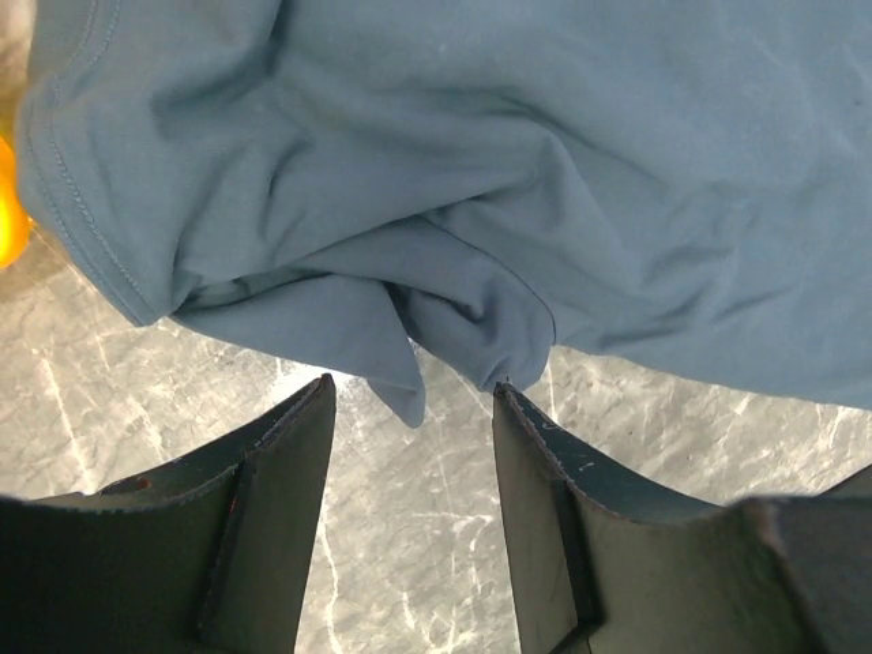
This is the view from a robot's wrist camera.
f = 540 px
Input: Please say if the blue-grey cloth near column 324, row 183 is on the left or right of the tool.
Output: Left
Input: How much more forward travel do the fingers need to be level with the blue-grey cloth near column 324, row 183?
Output: Approximately 10.8 centimeters
